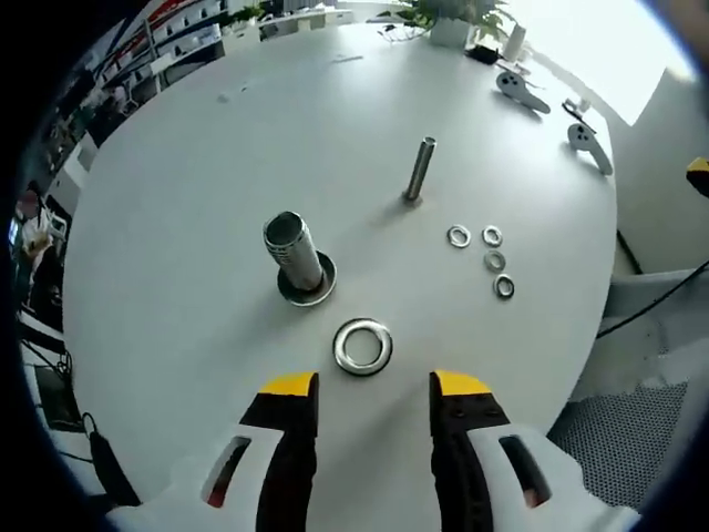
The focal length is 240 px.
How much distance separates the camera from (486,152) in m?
0.220

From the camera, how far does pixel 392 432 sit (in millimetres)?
117

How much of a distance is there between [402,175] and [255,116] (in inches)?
8.40

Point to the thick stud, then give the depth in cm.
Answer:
(297, 255), 9.9 cm

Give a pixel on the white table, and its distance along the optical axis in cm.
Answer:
(199, 200), 17.3 cm

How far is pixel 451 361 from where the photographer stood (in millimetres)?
136

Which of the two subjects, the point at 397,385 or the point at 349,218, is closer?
the point at 397,385

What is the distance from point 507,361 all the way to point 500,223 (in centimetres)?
11.5

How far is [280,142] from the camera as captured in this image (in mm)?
204

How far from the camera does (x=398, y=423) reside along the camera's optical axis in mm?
120

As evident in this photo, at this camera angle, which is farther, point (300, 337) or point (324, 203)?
point (324, 203)

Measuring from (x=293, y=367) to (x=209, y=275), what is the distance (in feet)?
0.308

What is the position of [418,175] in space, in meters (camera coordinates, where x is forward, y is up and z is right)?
(0.148, 0.064, 0.032)

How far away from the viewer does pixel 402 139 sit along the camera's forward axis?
0.214 m

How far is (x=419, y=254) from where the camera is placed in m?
0.163

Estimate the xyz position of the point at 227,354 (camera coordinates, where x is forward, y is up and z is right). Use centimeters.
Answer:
(12.7, -5.5, -9.5)

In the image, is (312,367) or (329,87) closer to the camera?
(312,367)

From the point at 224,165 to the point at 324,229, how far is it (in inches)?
5.68

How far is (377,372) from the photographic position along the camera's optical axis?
0.130 metres
